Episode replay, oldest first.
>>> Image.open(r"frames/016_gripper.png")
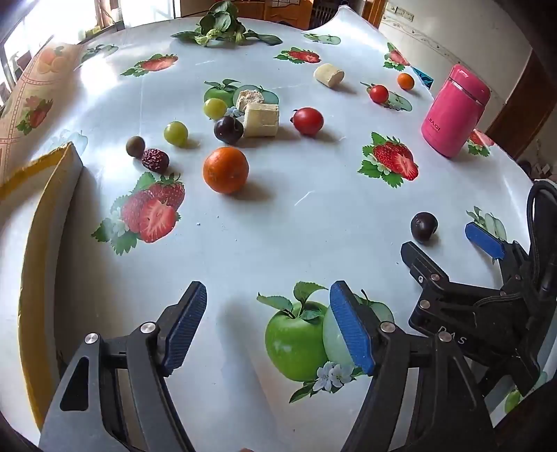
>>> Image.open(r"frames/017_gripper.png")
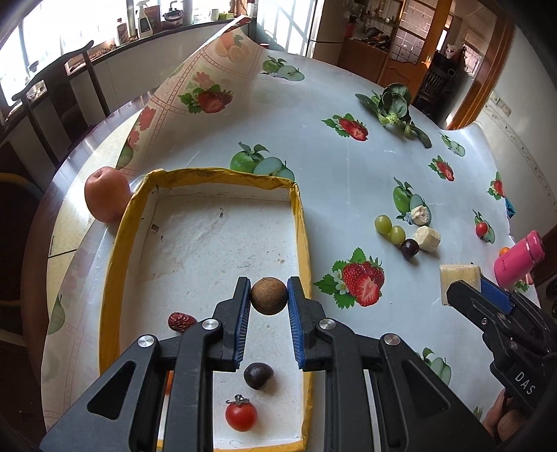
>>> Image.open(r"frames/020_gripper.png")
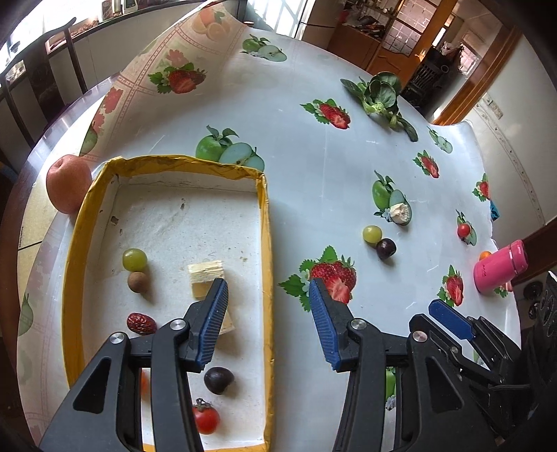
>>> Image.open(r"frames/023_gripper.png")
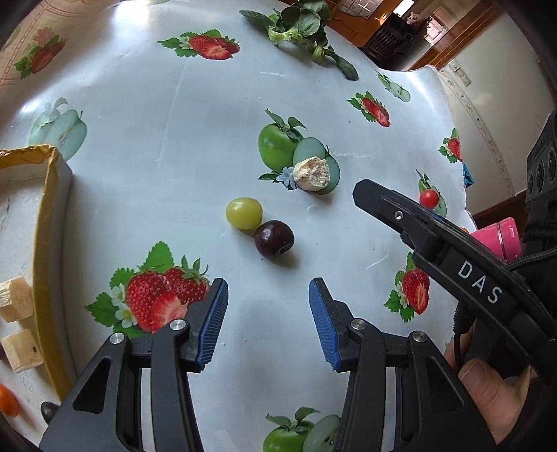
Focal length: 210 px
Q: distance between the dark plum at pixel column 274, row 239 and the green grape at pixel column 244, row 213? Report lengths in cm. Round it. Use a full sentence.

In the real scene, the dark plum at pixel column 274, row 239 and the green grape at pixel column 244, row 213 are separated by 3 centimetres, point to point.

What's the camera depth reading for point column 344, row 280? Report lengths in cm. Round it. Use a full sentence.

Judging by eye, point column 344, row 280 is 18 centimetres from the camera.

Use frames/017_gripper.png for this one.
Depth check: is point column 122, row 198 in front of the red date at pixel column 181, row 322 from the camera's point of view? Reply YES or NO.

NO

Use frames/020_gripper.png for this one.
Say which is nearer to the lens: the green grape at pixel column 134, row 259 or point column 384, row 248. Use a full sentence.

Measured from the camera, the closer of the green grape at pixel column 134, row 259 and point column 384, row 248 is the green grape at pixel column 134, row 259.

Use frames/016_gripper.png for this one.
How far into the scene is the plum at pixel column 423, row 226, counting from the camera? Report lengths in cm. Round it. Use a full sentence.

The plum at pixel column 423, row 226 has a depth from the camera of 15 centimetres.

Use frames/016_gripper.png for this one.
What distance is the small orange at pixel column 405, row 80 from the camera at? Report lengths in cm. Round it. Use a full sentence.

From where the picture was taken, the small orange at pixel column 405, row 80 is about 28 centimetres away.

